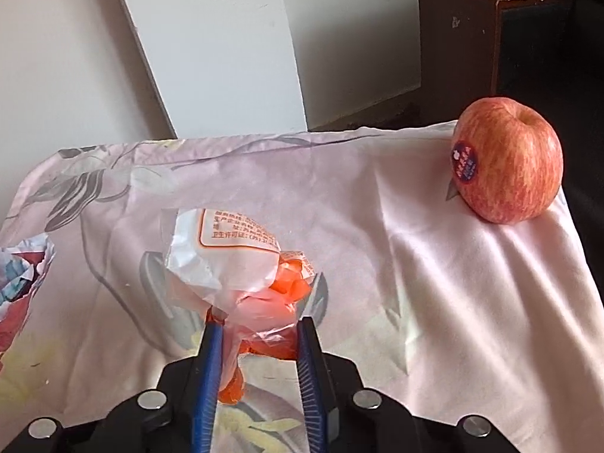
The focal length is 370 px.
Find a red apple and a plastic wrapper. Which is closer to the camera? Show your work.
Red apple: pixel (506, 150), depth ~ 17.1 cm
Plastic wrapper: pixel (231, 269), depth ~ 13.1 cm
Compare the depths: 13.1 < 17.1
Closer to the camera: plastic wrapper
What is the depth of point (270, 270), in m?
0.13
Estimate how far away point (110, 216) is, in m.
0.30
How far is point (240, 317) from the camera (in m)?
0.12
